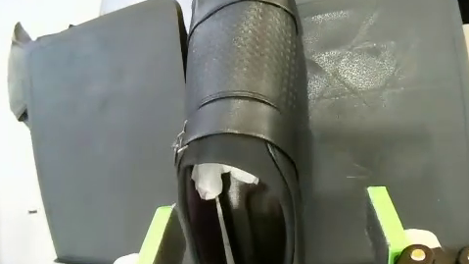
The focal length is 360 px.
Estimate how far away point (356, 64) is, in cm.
25.8
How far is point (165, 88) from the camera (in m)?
0.295
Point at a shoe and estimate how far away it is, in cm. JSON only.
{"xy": [246, 70], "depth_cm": 20.8}
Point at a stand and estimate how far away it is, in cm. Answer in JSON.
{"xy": [382, 80], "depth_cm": 25.3}
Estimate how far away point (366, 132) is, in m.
0.257
